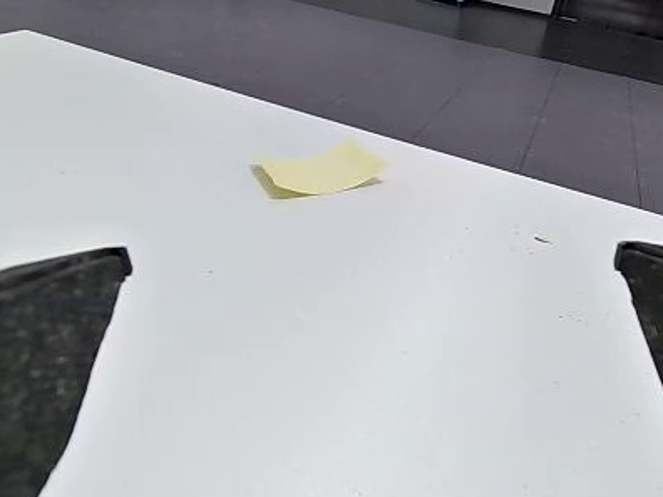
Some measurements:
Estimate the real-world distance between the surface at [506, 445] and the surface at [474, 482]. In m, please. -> 0.023 meters
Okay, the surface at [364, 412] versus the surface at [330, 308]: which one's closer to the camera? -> The surface at [364, 412]
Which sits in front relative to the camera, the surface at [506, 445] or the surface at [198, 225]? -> The surface at [506, 445]
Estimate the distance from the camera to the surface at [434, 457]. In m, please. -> 0.190 meters
